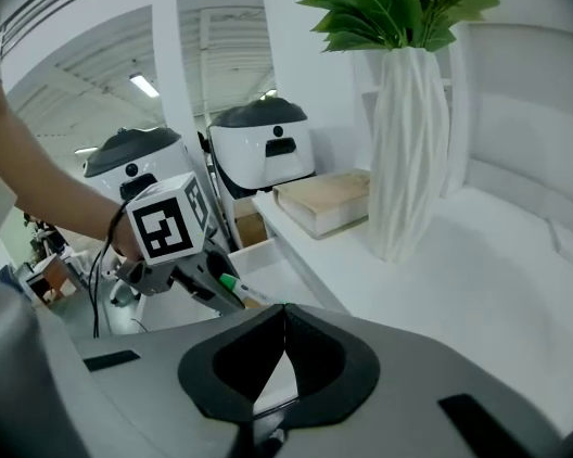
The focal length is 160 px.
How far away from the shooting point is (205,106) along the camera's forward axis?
10.459ft

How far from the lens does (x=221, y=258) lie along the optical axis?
24.2cm

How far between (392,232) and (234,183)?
2.485 ft

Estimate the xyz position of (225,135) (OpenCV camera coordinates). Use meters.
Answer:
(-0.289, -0.437, 0.678)

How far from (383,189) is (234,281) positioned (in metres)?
0.219

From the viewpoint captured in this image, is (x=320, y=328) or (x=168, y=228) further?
(x=168, y=228)

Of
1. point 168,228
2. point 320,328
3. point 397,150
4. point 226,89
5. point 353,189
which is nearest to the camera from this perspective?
point 320,328

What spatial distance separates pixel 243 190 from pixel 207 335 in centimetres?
76.4

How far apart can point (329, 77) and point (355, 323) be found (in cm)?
105.3

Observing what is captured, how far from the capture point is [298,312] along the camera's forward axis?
90 millimetres

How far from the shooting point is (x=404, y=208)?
0.412ft

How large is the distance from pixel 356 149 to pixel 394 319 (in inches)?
19.97

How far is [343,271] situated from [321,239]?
6.6 centimetres

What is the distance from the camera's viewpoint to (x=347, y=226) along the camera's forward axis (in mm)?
240

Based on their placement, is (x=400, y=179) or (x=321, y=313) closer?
(x=321, y=313)

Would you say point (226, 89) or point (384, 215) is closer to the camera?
point (384, 215)

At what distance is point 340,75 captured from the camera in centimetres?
60.2

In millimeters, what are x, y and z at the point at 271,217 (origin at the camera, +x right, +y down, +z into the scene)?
(-28, -22, 311)

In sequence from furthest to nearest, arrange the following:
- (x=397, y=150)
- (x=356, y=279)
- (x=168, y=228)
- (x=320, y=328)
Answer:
(x=356, y=279) → (x=168, y=228) → (x=397, y=150) → (x=320, y=328)

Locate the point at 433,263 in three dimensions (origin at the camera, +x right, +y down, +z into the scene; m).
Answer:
(0.173, 0.042, 0.154)

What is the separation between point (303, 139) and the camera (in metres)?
0.768

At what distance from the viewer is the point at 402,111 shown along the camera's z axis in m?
0.092

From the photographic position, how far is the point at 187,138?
108.1 cm
